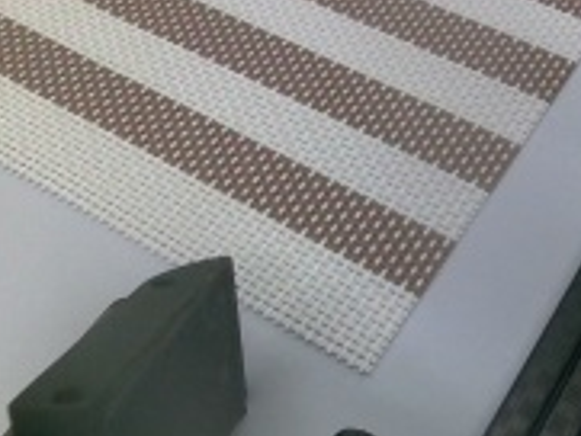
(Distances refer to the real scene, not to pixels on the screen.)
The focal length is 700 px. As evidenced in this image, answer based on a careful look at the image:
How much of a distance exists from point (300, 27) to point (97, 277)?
0.061 metres

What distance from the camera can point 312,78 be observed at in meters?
0.134

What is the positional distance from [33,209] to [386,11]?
74mm

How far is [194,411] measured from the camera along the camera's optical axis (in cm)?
7.9

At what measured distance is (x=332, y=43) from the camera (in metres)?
0.138

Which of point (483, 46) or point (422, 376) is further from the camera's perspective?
point (483, 46)

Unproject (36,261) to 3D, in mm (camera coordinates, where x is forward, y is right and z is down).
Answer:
(124, -40, 7)

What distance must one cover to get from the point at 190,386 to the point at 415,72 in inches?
3.06

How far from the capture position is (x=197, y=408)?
8.0 cm

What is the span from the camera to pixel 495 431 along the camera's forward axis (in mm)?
89

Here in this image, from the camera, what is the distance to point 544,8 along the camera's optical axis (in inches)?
5.30

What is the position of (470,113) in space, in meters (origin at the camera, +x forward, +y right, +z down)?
(0.124, 0.032, -0.019)

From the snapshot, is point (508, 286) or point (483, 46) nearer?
point (508, 286)

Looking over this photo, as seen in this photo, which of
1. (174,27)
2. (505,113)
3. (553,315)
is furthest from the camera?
(174,27)

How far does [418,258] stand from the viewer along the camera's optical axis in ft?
0.362

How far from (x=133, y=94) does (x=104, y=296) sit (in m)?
0.041

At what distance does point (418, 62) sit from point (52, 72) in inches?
2.74

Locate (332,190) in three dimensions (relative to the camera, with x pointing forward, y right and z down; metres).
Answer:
(0.120, 0.007, -0.005)

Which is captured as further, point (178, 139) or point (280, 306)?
point (178, 139)

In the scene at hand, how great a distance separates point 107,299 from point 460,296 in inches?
2.18

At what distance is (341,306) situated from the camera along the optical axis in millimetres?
108

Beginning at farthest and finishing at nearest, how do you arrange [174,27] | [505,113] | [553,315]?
[174,27], [505,113], [553,315]

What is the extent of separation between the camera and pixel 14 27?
0.155 meters
